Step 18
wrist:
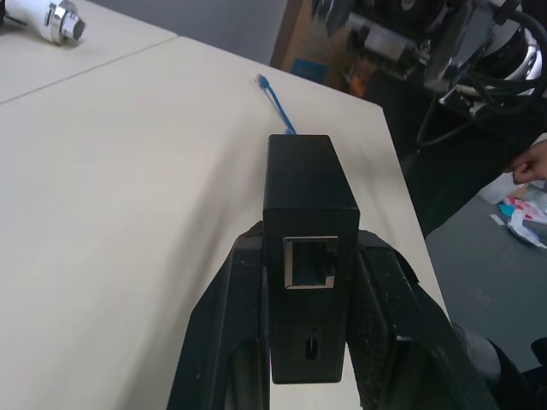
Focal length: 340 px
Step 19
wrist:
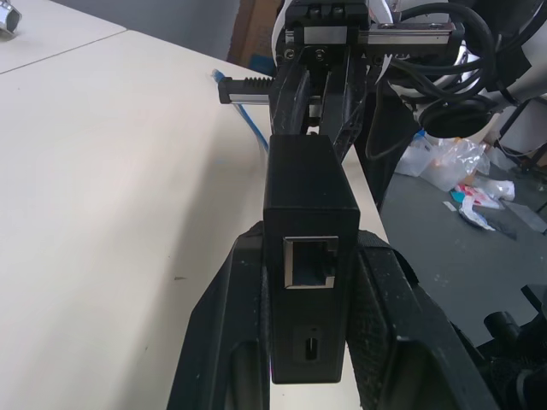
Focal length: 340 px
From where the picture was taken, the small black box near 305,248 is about 0.073 m away.
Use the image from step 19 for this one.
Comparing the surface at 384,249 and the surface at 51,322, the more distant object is the surface at 51,322.
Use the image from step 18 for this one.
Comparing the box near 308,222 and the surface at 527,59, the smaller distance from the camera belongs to the box near 308,222.
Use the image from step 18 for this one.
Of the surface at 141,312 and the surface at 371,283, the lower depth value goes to the surface at 371,283.
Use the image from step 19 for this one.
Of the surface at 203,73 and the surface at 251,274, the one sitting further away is the surface at 203,73.
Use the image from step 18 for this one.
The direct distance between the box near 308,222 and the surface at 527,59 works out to 0.303 m.
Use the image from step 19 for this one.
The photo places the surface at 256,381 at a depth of 0.062 m.
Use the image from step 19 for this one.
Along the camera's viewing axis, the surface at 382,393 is 0.064 m out.
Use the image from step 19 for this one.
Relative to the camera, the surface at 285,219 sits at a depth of 0.070 m.
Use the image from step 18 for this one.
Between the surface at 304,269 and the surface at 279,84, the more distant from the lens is the surface at 279,84.
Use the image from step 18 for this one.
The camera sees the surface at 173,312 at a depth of 0.181 m.
